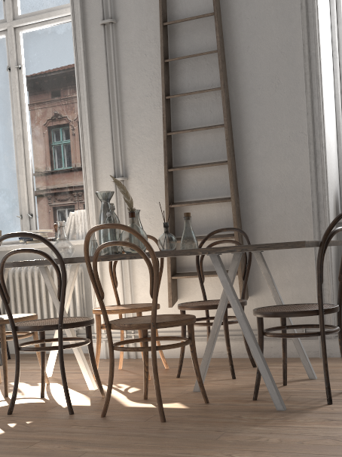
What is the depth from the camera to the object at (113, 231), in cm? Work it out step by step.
Edges: (112, 203), (115, 254)
Real size across the line of sight ≈ 29.2 cm
Size in the image = √((115 − 112)² + (254 − 203)²) = 51 px
Focal length ≈ 670 px
Depth = focal length × real size / size in the image = 670 × 29.2 / 51 = 383.6 cm
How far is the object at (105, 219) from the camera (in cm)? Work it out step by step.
Edges: (105, 191), (108, 254)
Real size across the line of sight ≈ 38.2 cm
Size in the image = √((108 − 105)² + (254 − 191)²) = 63 px
Depth = focal length × real size / size in the image = 670 × 38.2 / 63 = 406.3 cm
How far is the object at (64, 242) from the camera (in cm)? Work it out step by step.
Edges: (54, 223), (71, 256)
Real size across the line of sight ≈ 21.5 cm
Size in the image = √((71 − 54)² + (256 − 223)²) = 37 px
Depth = focal length × real size / size in the image = 670 × 21.5 / 37 = 389.3 cm
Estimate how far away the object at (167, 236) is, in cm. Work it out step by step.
Edges: (168, 212), (166, 250)
Real size across the line of sight ≈ 21.4 cm
Size in the image = √((168 − 166)² + (250 − 212)²) = 38 px
Depth = focal length × real size / size in the image = 670 × 21.4 / 38 = 377.3 cm
